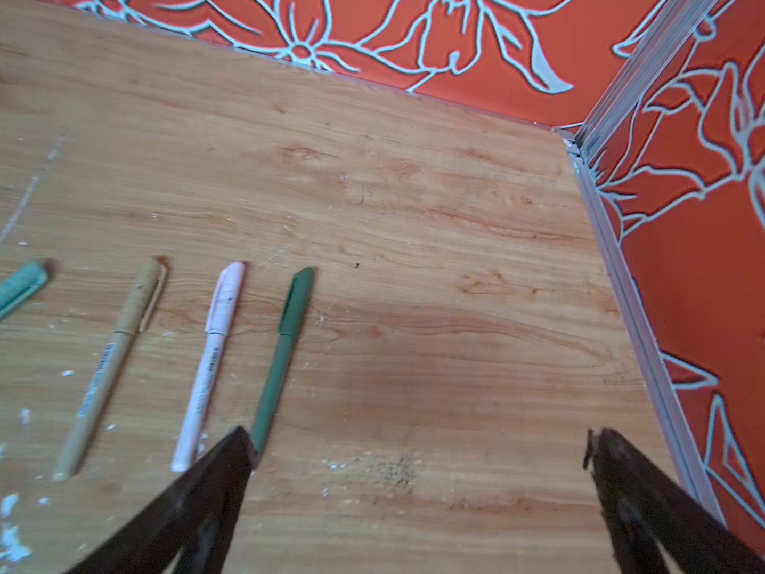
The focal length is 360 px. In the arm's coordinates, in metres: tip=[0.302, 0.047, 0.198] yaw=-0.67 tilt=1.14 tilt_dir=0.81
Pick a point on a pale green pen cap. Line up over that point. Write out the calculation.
Pale green pen cap: pixel (18, 284)
Going straight down, the gripper lands at: (361, 506)
Error right in the picture ≈ -0.248 m
Error up in the picture ≈ 0.116 m
Picture right, in the arm's axes = (cos(yaw), sin(yaw)) = (cos(-0.67), sin(-0.67)) = (0.784, -0.621)
Picture up, in the arm's axes = (-sin(yaw), cos(yaw)) = (0.621, 0.784)
Move = error right * picture right + error up * picture up = -0.248 * (0.784, -0.621) + 0.116 * (0.621, 0.784) = (-0.122, 0.245) m
Target = tip + move = (0.302, 0.047) + (-0.122, 0.245) = (0.180, 0.292) m
Distance to move = sqrt((-0.122)^2 + 0.245^2) = 0.274 m
Lined up to begin with (within 0.02 m)? 0.274 >= 0.02, so no
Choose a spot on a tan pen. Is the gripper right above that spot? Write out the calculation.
Tan pen: pixel (143, 296)
Going straight down, the gripper lands at: (361, 506)
Error right in the picture ≈ -0.173 m
Error up in the picture ≈ 0.119 m
Picture right, in the arm's axes = (cos(yaw), sin(yaw)) = (cos(-0.67), sin(-0.67)) = (0.784, -0.621)
Picture up, in the arm's axes = (-sin(yaw), cos(yaw)) = (0.621, 0.784)
Move = error right * picture right + error up * picture up = -0.173 * (0.784, -0.621) + 0.119 * (0.621, 0.784) = (-0.062, 0.201) m
Target = tip + move = (0.302, 0.047) + (-0.062, 0.201) = (0.240, 0.248) m
Distance to move = sqrt((-0.062)^2 + 0.201^2) = 0.210 m
Lined up (within 0.02 m)? 0.210 >= 0.02, so no
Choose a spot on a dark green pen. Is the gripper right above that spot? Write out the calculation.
Dark green pen: pixel (295, 304)
Going straight down, the gripper lands at: (361, 506)
Error right in the picture ≈ -0.066 m
Error up in the picture ≈ 0.125 m
Picture right, in the arm's axes = (cos(yaw), sin(yaw)) = (cos(-0.67), sin(-0.67)) = (0.784, -0.621)
Picture up, in the arm's axes = (-sin(yaw), cos(yaw)) = (0.621, 0.784)
Move = error right * picture right + error up * picture up = -0.066 * (0.784, -0.621) + 0.125 * (0.621, 0.784) = (0.026, 0.139) m
Target = tip + move = (0.302, 0.047) + (0.026, 0.139) = (0.328, 0.186) m
Distance to move = sqrt(0.026^2 + 0.139^2) = 0.141 m
Lined up (within 0.02 m)? 0.141 >= 0.02, so no
